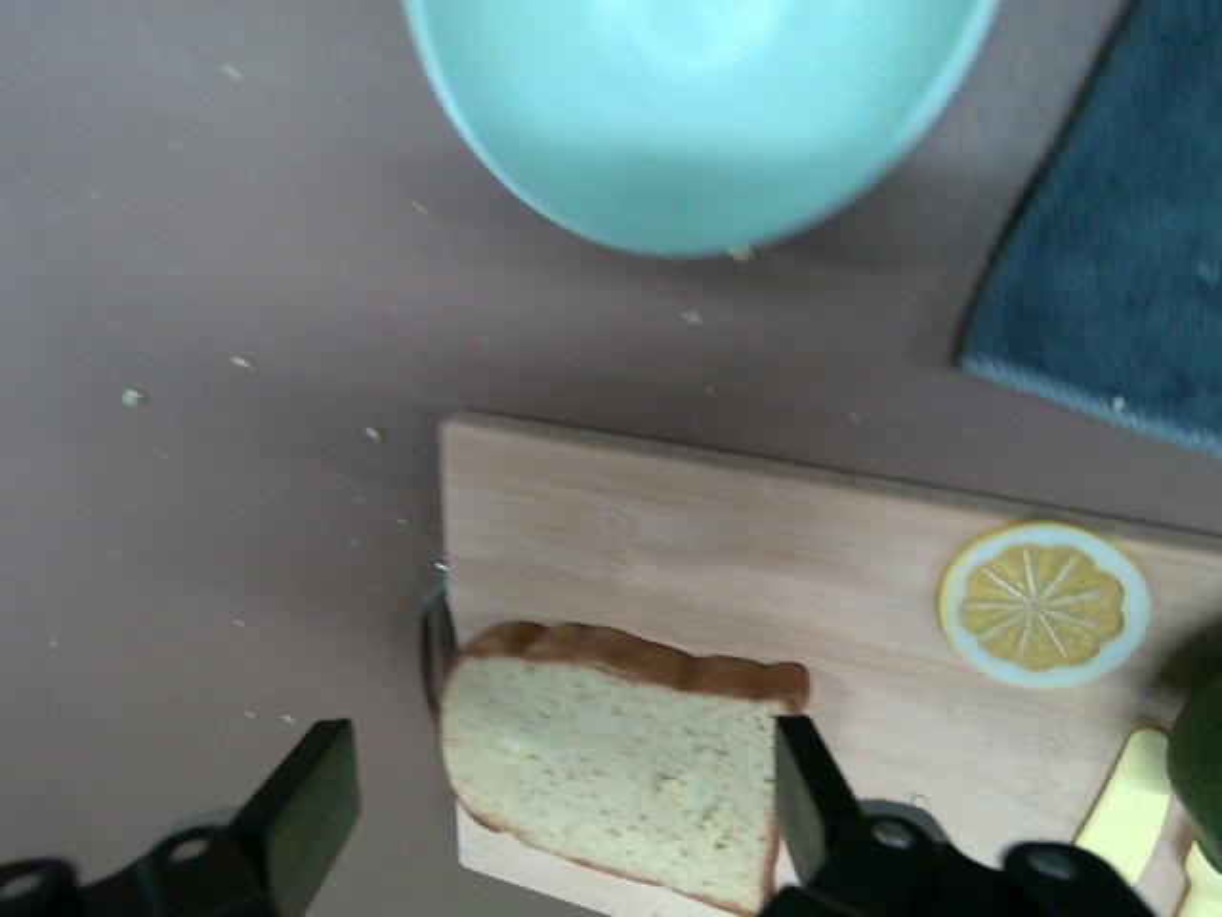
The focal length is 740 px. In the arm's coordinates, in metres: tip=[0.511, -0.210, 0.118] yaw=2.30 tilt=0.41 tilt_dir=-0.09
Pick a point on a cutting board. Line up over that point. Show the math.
Cutting board: at (701, 553)
Spot straight below the gripper: (674, 518)
Offset right in the image: about 0.009 m
Offset up in the image: about -0.012 m
Image right, in the arm's axes = (cos(yaw), sin(yaw)) = (cos(2.30), sin(2.30)) = (-0.666, 0.746)
Image up, in the arm's axes = (-sin(yaw), cos(yaw)) = (-0.746, -0.666)
Move = offset right * image right + offset up * image up = 0.009 * (-0.666, 0.746) + (-0.012) * (-0.746, -0.666) = (0.003, 0.015) m
Target = tip + move = (0.511, -0.210) + (0.003, 0.015) = (0.514, -0.195) m
Distance to move = sqrt(0.003^2 + 0.015^2) = 0.015 m
Lined up to begin with (within 0.02 m)? 0.015 < 0.02, so yes
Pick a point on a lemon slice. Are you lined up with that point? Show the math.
Lemon slice: at (1041, 602)
Spot straight below the gripper: (674, 518)
Offset right in the image: about 0.118 m
Offset up in the image: about -0.012 m
Image right, in the arm's axes = (cos(yaw), sin(yaw)) = (cos(2.30), sin(2.30)) = (-0.666, 0.746)
Image up, in the arm's axes = (-sin(yaw), cos(yaw)) = (-0.746, -0.666)
Move = offset right * image right + offset up * image up = 0.118 * (-0.666, 0.746) + (-0.012) * (-0.746, -0.666) = (-0.070, 0.096) m
Target = tip + move = (0.511, -0.210) + (-0.070, 0.096) = (0.441, -0.114) m
Distance to move = sqrt((-0.070)^2 + 0.096^2) = 0.119 m
Lined up (within 0.02 m)? 0.119 >= 0.02, so no
